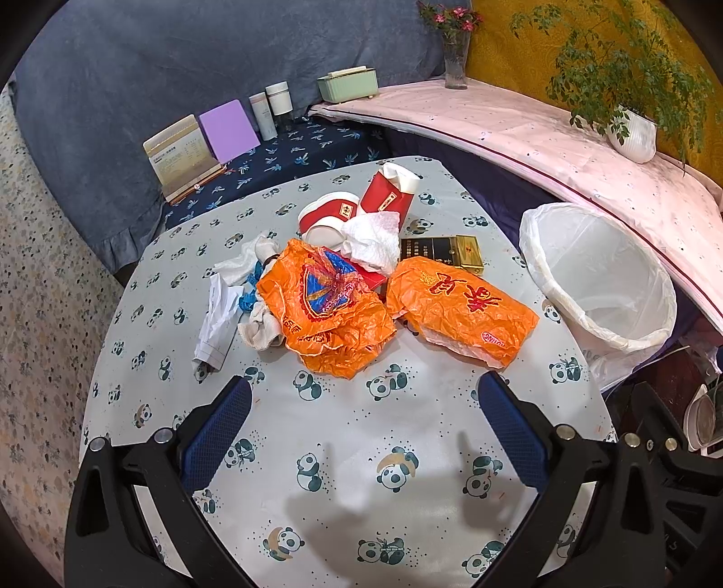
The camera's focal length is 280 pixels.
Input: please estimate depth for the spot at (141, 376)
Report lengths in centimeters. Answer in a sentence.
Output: As far as I can tell, the spot at (141, 376) is 27.2 centimeters from the camera.
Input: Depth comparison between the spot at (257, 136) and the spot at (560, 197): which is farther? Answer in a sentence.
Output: Of the spot at (257, 136) and the spot at (560, 197), the camera is farther from the spot at (257, 136).
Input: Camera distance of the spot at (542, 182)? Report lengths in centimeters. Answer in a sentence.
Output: The distance between the lens and the spot at (542, 182) is 37.5 centimeters.
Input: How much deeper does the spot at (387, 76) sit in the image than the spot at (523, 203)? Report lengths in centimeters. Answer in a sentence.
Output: Along the optical axis, the spot at (387, 76) lies beyond the spot at (523, 203) by 34.4 centimeters.
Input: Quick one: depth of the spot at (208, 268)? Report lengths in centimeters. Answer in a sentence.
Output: In this image, the depth of the spot at (208, 268) is roughly 38.1 centimeters.
